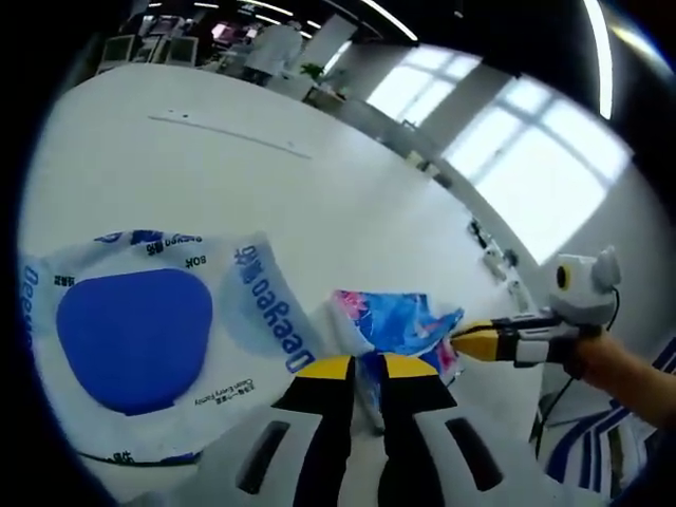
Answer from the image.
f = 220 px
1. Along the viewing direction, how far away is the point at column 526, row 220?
168.1 centimetres or so.
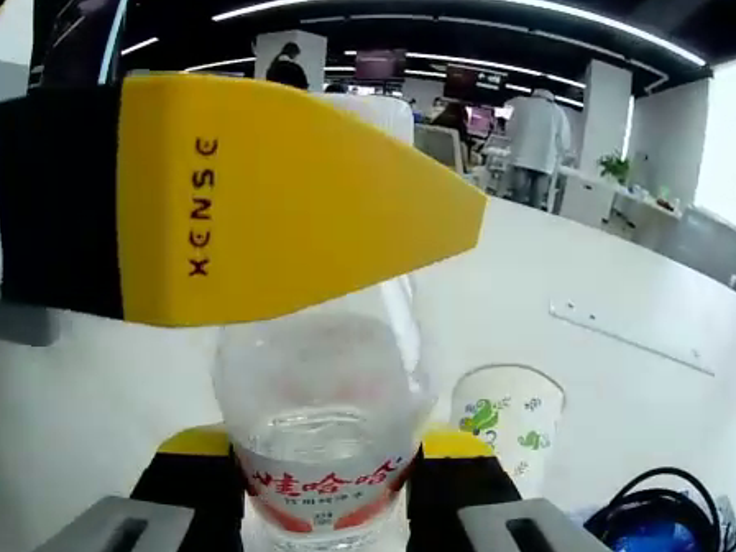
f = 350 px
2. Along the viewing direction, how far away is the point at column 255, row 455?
7.0 centimetres or so.
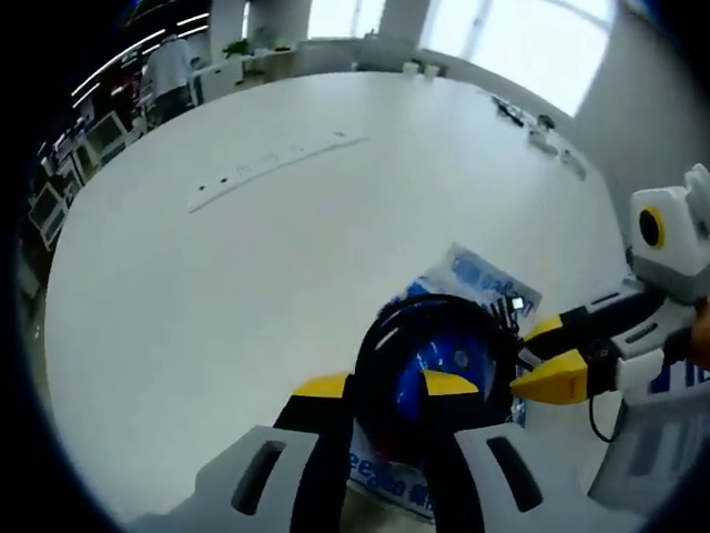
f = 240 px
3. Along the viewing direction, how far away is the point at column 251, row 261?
18.9 centimetres or so.
